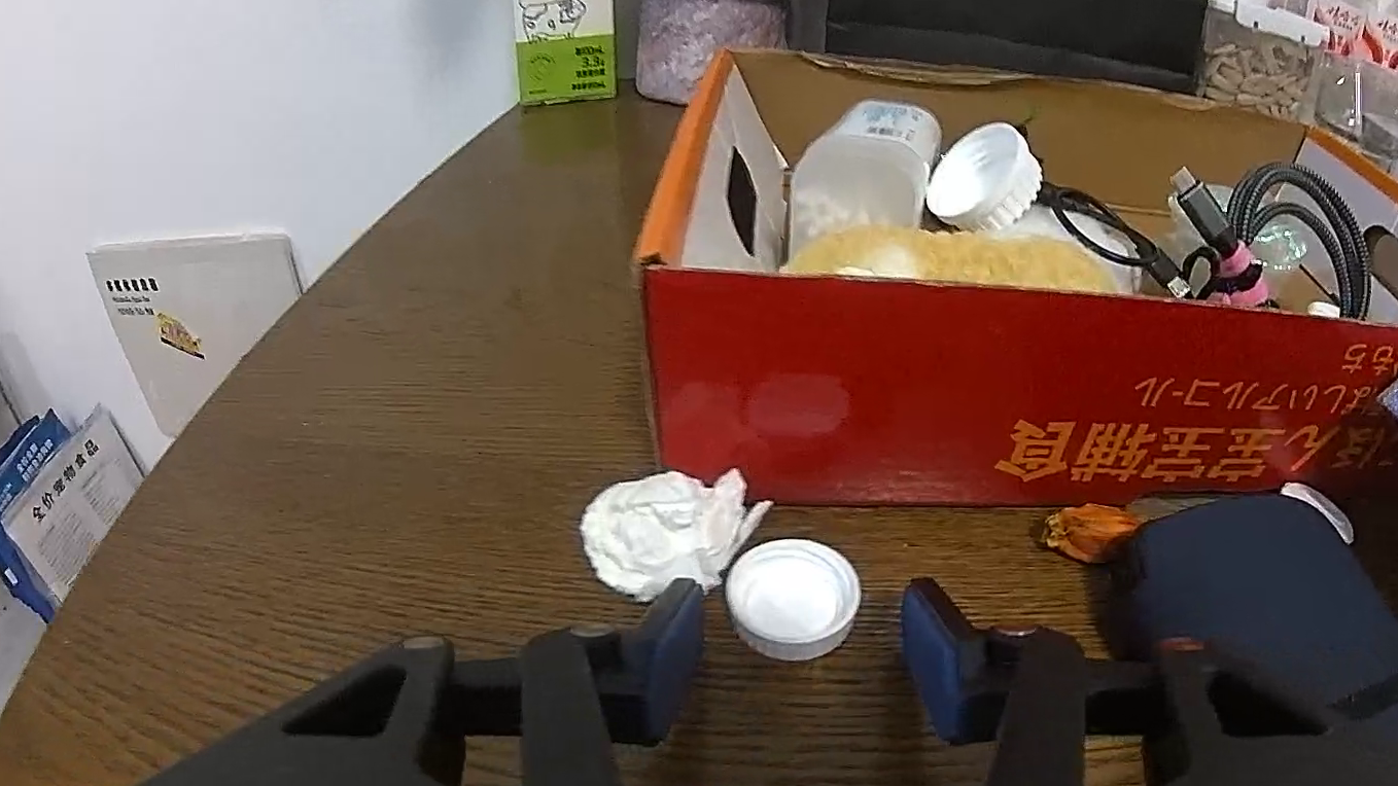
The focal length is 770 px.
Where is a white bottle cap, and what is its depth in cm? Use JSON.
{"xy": [793, 606], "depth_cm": 16.9}
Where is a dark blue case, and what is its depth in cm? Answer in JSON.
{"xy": [1277, 624], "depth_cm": 14.4}
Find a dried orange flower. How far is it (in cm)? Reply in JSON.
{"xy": [1086, 532], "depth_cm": 18.9}
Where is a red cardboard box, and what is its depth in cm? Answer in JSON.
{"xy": [916, 398], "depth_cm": 17.9}
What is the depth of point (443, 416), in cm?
23.2
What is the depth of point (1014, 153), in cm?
24.4
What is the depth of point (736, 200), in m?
0.252
